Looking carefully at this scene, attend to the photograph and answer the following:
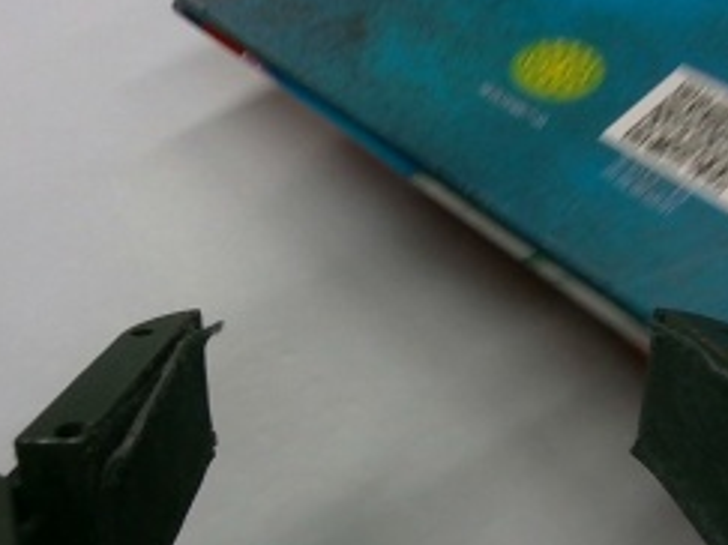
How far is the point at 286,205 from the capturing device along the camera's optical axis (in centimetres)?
17.9

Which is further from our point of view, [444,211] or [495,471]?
[444,211]

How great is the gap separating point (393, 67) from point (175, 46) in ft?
0.309

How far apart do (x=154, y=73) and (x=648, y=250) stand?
16.7cm

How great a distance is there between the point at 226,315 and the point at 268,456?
38mm

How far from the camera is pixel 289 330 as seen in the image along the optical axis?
0.515 ft

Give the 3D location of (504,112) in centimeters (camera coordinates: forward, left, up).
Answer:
(14.7, -3.2, 3.6)

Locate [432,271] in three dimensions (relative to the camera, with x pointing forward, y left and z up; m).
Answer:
(0.163, -0.017, 0.000)

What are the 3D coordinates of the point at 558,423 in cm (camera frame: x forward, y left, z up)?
(13.8, -4.2, -3.3)

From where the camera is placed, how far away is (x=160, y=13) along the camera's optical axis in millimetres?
233

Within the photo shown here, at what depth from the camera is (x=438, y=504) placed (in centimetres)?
13.1

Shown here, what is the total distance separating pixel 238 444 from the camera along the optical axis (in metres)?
0.142

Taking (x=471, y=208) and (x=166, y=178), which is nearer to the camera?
(x=471, y=208)

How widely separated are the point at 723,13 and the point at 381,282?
0.340 ft

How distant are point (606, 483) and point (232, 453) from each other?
0.079 meters

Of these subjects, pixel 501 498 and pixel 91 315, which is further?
pixel 91 315

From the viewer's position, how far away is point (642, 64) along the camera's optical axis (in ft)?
0.489

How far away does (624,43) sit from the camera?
6.11 inches

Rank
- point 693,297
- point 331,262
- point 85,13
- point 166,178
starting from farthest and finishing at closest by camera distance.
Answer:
1. point 85,13
2. point 166,178
3. point 331,262
4. point 693,297

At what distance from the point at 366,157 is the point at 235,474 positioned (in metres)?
0.095

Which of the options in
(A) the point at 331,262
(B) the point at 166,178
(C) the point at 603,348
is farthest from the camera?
(B) the point at 166,178

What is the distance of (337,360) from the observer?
151mm

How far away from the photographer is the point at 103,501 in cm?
6.7
